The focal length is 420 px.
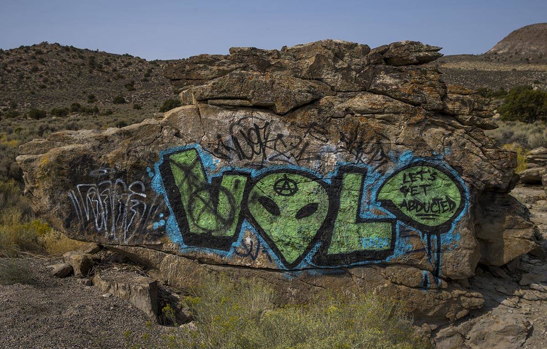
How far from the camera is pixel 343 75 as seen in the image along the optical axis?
507 centimetres

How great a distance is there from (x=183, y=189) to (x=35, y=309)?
1.94 m

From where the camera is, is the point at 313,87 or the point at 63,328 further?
the point at 313,87

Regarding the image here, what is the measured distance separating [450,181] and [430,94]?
1058 mm

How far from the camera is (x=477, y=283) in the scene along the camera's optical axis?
542cm

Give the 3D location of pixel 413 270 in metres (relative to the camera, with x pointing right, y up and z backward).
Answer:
(1.62, -1.11, -4.80)

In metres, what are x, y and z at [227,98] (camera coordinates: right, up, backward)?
(-0.55, 0.91, -4.95)

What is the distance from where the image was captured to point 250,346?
3.21 meters

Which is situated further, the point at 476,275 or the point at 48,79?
the point at 48,79

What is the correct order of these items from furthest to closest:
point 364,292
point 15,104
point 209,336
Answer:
1. point 15,104
2. point 364,292
3. point 209,336

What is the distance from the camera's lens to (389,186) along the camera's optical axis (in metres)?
4.83

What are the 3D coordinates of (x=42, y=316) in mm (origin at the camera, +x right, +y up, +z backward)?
(-2270, -1394, -4082)

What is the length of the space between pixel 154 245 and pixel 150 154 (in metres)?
1.10

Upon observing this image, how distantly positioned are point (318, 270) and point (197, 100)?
2481mm

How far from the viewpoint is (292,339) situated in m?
3.32

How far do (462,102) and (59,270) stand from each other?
536cm

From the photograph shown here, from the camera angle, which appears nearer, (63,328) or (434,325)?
(63,328)

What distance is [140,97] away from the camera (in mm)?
27453

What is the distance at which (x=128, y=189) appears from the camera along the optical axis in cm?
496

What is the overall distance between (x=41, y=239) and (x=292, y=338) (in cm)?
476

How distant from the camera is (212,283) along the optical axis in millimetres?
4477

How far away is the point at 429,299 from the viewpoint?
4816 mm

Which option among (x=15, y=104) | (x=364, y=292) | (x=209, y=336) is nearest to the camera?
(x=209, y=336)
